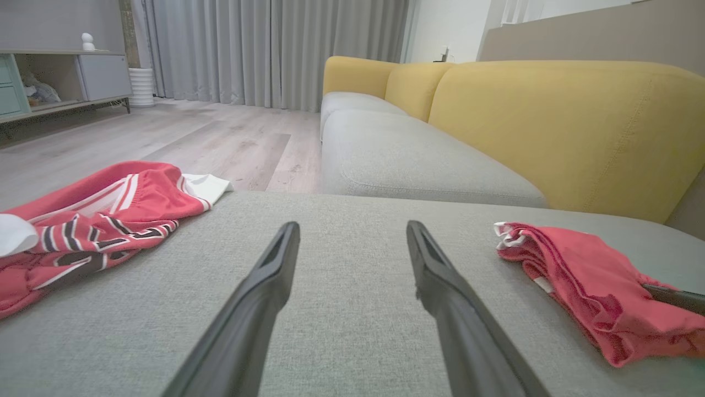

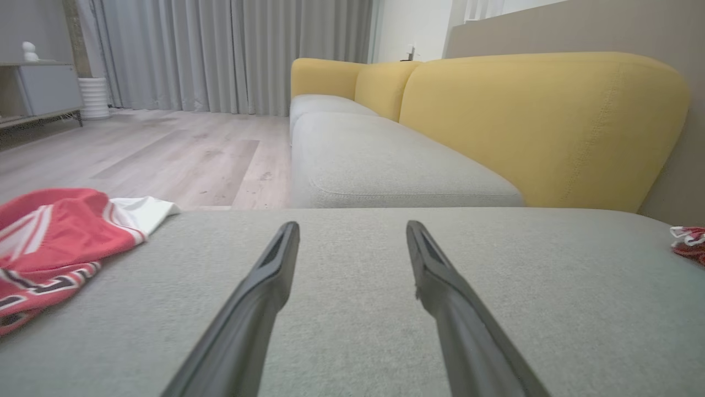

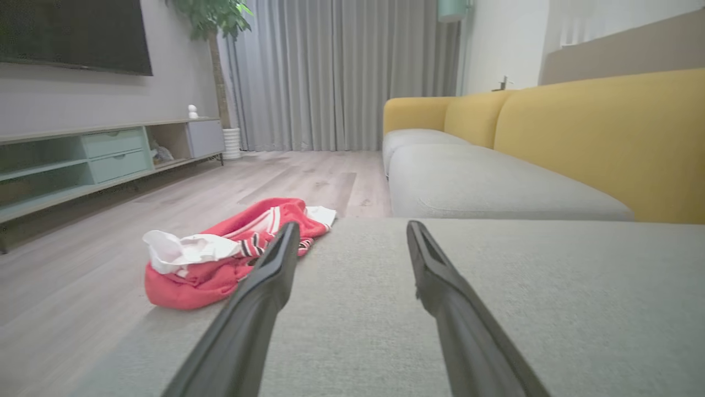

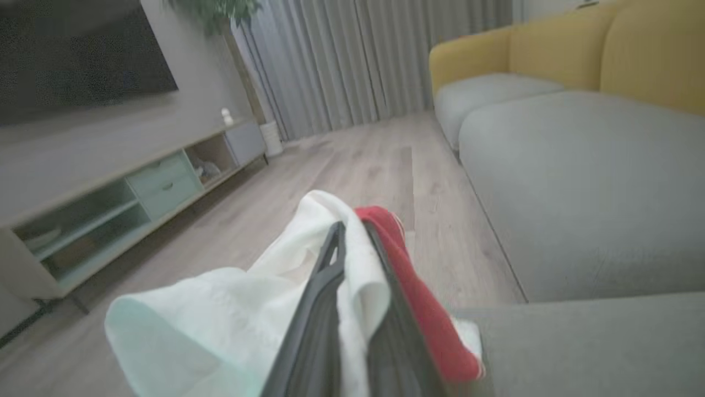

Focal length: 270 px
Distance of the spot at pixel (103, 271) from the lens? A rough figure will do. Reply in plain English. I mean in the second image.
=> It's about 24 centimeters away.
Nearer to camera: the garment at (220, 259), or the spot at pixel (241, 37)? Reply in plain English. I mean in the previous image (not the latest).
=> the garment at (220, 259)
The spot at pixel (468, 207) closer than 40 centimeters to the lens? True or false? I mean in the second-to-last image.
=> false
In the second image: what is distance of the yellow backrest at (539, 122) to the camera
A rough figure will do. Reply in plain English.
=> It's roughly 69 centimeters from the lens.
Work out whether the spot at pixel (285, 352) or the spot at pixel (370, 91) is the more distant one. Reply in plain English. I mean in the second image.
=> My answer is the spot at pixel (370, 91).
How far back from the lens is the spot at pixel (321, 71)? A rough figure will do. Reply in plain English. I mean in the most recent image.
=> Close to 334 centimeters.
